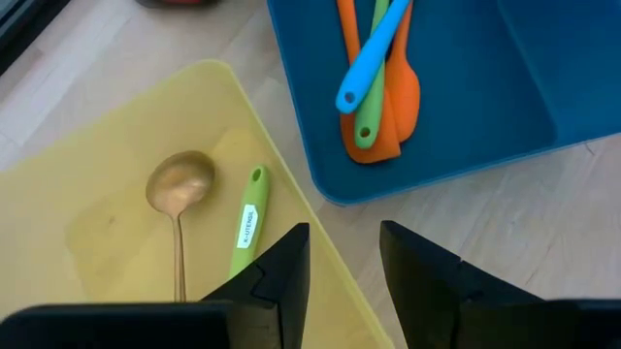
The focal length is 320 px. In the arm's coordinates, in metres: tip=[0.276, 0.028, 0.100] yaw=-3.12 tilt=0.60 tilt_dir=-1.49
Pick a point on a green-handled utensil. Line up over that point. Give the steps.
Green-handled utensil: pixel (246, 222)
Spot straight below the gripper: (334, 245)
Offset right in the picture ≈ -0.059 m
Offset up in the picture ≈ 0.014 m
Picture right, in the arm's axes = (cos(yaw), sin(yaw)) = (cos(-3.12), sin(-3.12)) = (-1.000, -0.022)
Picture up, in the arm's axes = (-sin(yaw), cos(yaw)) = (0.022, -1.000)
Move = offset right × picture right + offset up × picture up = -0.059 × (-1.000, -0.022) + 0.014 × (0.022, -1.000) = (0.059, -0.013) m
Goal = tip + move = (0.276, 0.028) + (0.059, -0.013) = (0.335, 0.015) m
Distance to move = √(0.059² + (-0.013)²) = 0.060 m
Lined up to begin with (within 0.02 m)? 0.060 ≥ 0.02, so no
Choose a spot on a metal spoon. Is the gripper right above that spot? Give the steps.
Metal spoon: pixel (179, 198)
Spot straight below the gripper: (334, 245)
Offset right in the picture ≈ -0.105 m
Offset up in the picture ≈ 0.030 m
Picture right, in the arm's axes = (cos(yaw), sin(yaw)) = (cos(-3.12), sin(-3.12)) = (-1.000, -0.022)
Picture up, in the arm's axes = (-sin(yaw), cos(yaw)) = (0.022, -1.000)
Move = offset right × picture right + offset up × picture up = -0.105 × (-1.000, -0.022) + 0.030 × (0.022, -1.000) = (0.106, -0.028) m
Goal = tip + move = (0.276, 0.028) + (0.106, -0.028) = (0.382, 0.000) m
Distance to move = √(0.106² + (-0.028)²) = 0.110 m
Lined up (within 0.02 m)? 0.110 ≥ 0.02, so no
